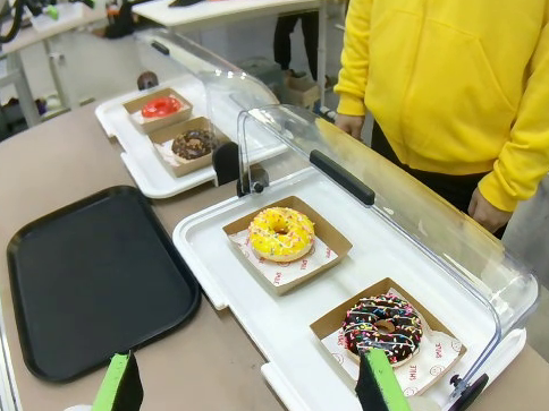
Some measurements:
> Suppose the image were accidentally flipped top-to-bottom. On which side of centre would the multicoloured-sprinkle donut near <383, 322> then be, left or right?
Right
> Tallying items from right to left across the image, does the yellow donut near <280, 231> get tallied before the multicoloured-sprinkle donut near <383, 322>?
No
> If a card slides sideways across the lens and the yellow donut near <280, 231> is still visible after the chocolate donut near <197, 143> is hidden, which side did the card come from, right or left?
Left
> If the two objects were slid sideways until they lined up along the camera's line of sight, which would block the other from view, the chocolate donut near <197, 143> or the multicoloured-sprinkle donut near <383, 322>?
The multicoloured-sprinkle donut
> If you stood opposite the camera facing the lens, which side is the black tray near <101, 282> on, left or right?
Right
> If the camera pans steadily, which direction, right or left, keeps the black tray near <101, 282> in view the longest?
Left
